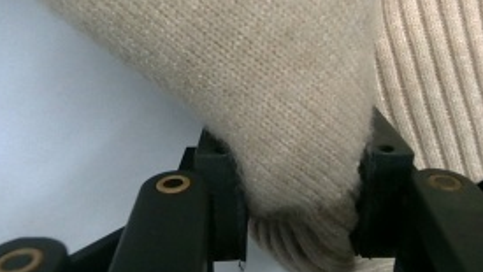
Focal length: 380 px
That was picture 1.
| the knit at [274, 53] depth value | 8.1 cm. |
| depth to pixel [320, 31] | 8.2 cm. |
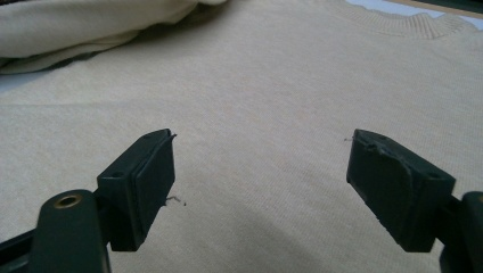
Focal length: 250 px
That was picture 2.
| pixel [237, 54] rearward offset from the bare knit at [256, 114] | 6.5 cm. |
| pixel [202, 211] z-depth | 13.5 cm. |
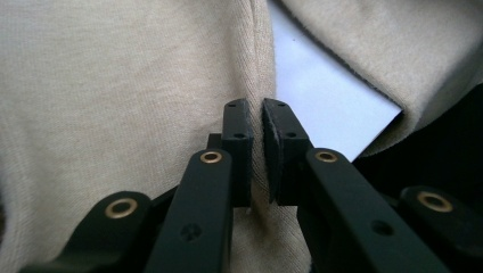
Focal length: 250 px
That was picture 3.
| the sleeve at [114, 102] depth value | 10.8 cm. |
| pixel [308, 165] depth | 7.3 cm. |
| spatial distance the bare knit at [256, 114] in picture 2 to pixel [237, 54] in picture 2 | 9.6 cm. |
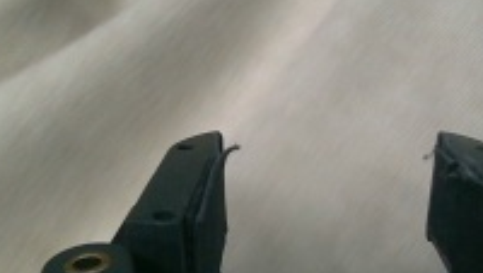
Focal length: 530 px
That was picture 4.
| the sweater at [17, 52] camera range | 19.6 cm. |
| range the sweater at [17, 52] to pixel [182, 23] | 6.0 cm. |
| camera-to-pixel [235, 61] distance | 18.6 cm. |
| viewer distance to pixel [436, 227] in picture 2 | 6.7 cm. |
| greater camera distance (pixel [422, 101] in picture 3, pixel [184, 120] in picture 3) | Pixel [422, 101] in picture 3. |
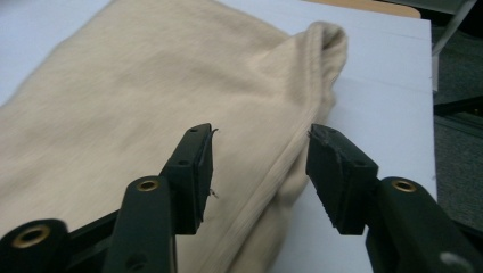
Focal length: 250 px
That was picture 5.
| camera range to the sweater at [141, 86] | 23.5 cm. |
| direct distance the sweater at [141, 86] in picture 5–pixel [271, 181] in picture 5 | 15.7 cm. |
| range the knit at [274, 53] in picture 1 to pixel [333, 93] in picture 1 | 1.6 cm. |
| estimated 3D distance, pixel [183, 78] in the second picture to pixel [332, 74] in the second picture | 13.9 cm. |
